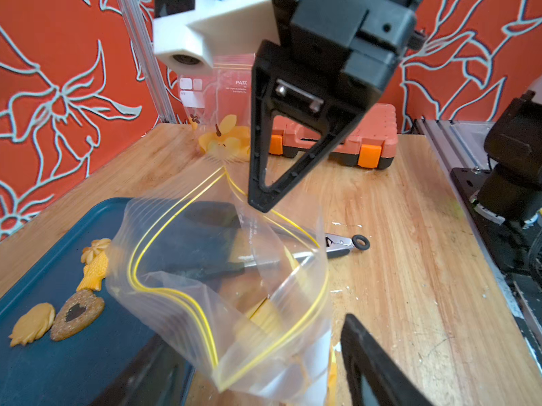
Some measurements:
Question: For a person standing where the camera is and facing the same way, which hand, right or left, is farther from the brown heart cookie @ 82,309?
Answer: right

Question: Sweeping your eyes across from the left edge, would the blue tray @ 48,373 be seen before or after the midpoint?
Answer: before

